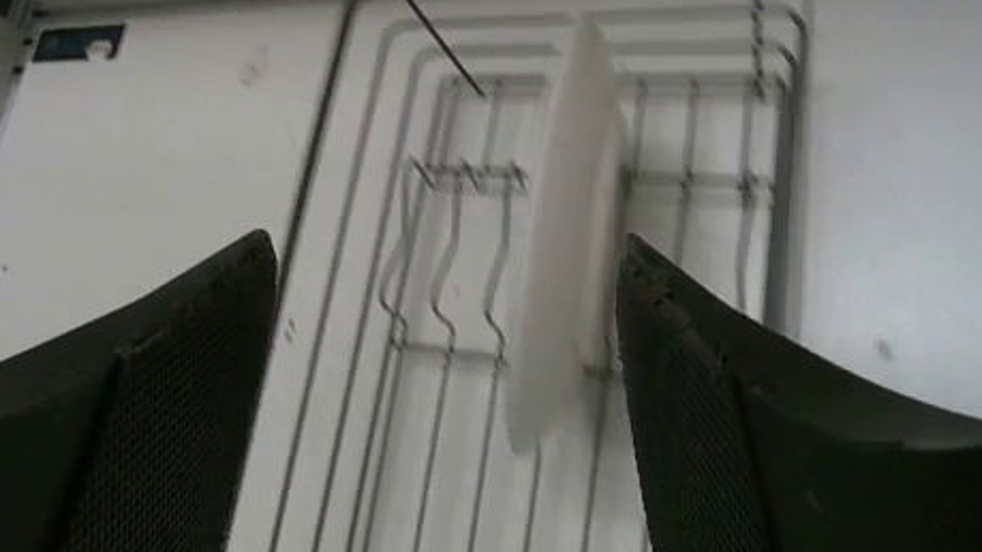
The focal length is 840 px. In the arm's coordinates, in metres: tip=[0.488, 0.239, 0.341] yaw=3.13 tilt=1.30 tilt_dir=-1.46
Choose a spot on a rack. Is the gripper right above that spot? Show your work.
Rack: pixel (422, 542)
Where the gripper would land: (730, 416)
Error right in the image ≈ -0.173 m
Error up in the image ≈ -0.062 m
Image right, in the arm's axes = (cos(yaw), sin(yaw)) = (cos(3.13), sin(3.13)) = (-1.000, 0.012)
Image up, in the arm's axes = (-sin(yaw), cos(yaw)) = (-0.012, -1.000)
Move = error right · image right + error up · image up = -0.173 · (-1.000, 0.012) + (-0.062) · (-0.012, -1.000) = (0.174, 0.060) m
Goal = tip + move = (0.488, 0.239) + (0.174, 0.060) = (0.662, 0.299) m
Length of the move = √(0.174² + 0.060²) = 0.184 m
Lined up (within 0.02 m)? 0.184 ≥ 0.02, so no
